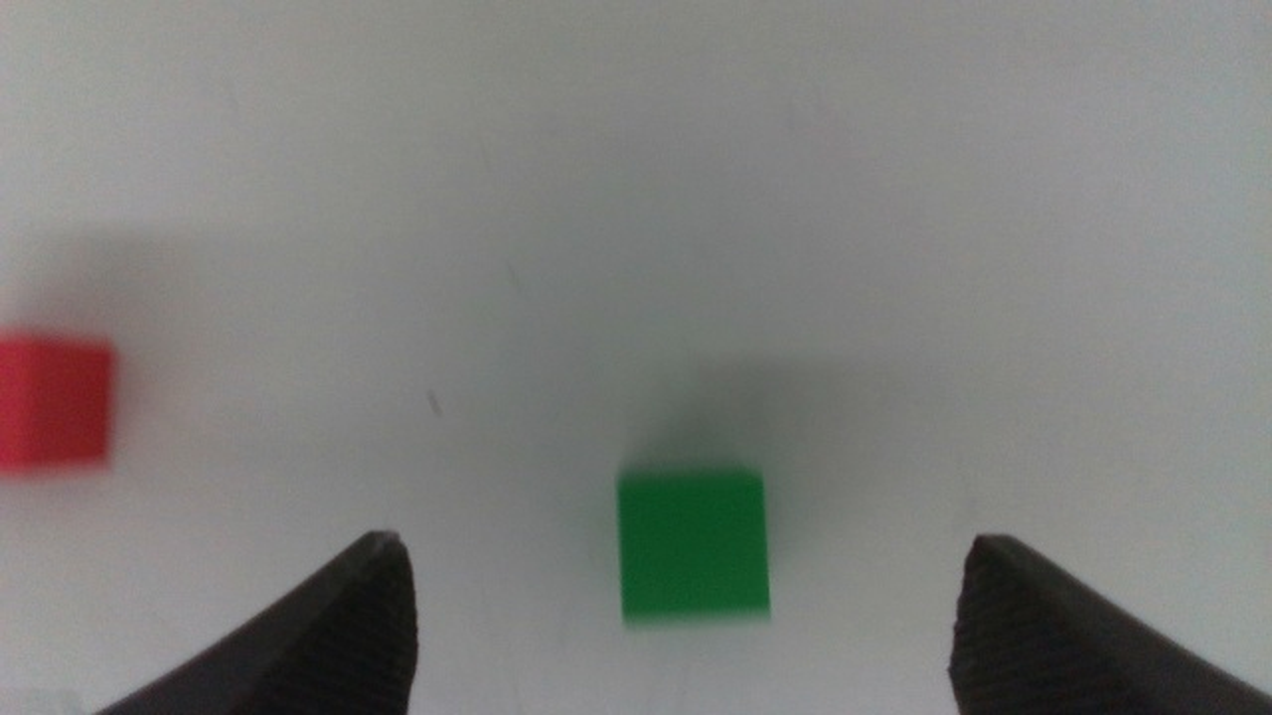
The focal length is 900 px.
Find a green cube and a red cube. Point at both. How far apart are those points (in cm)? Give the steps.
Green cube: at (692, 541), depth ≈ 29.6 cm
Red cube: at (56, 404), depth ≈ 30.7 cm
Gap across the image ≈ 22.0 cm
Depth gap = 30.7 - 29.6 = 1.1 cm
Distance = sqrt(gap across the image^2 + depth gap^2) = sqrt(22.0^2 + 1.1^2) = 22.0 cm
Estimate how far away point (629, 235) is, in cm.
35.2
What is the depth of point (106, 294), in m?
0.345
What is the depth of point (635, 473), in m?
0.345
